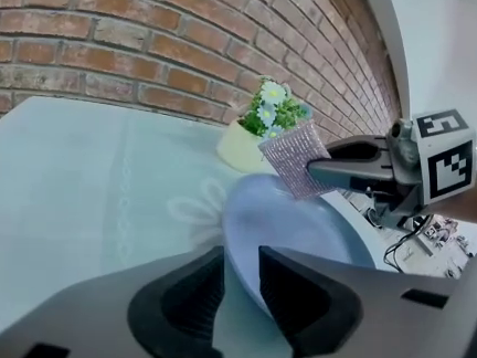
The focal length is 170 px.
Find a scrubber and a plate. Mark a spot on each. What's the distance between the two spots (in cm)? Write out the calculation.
Scrubber: at (294, 157), depth ≈ 21.1 cm
Plate: at (289, 234), depth ≈ 23.0 cm
Offset across the image ≈ 11.2 cm
Depth offset = 23.0 − 21.1 = 1.9 cm
Straight-line distance = √(offset across the image² + depth offset²) = √(11.2² + 1.9²) = 11.4 cm
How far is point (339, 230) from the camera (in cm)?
26.1
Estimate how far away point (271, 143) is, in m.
0.21
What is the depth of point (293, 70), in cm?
48.4
